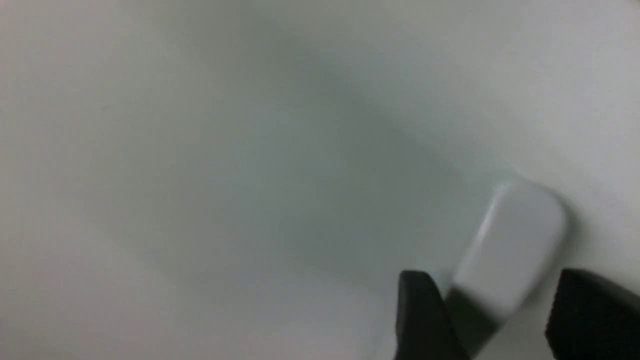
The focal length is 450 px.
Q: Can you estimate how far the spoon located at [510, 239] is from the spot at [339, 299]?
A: Around 5.3 centimeters, point to point.
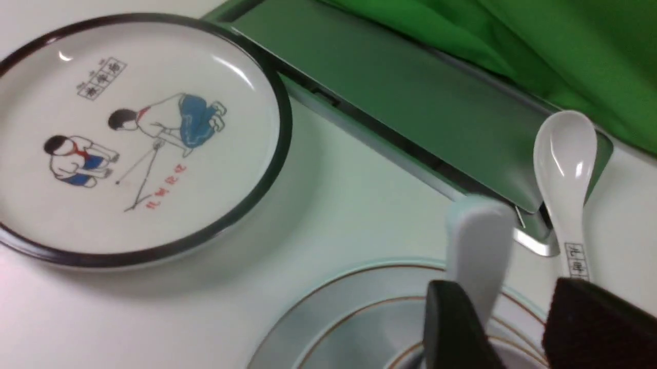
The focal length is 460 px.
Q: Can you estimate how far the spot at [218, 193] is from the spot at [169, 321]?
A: Around 7.3 centimeters, point to point.
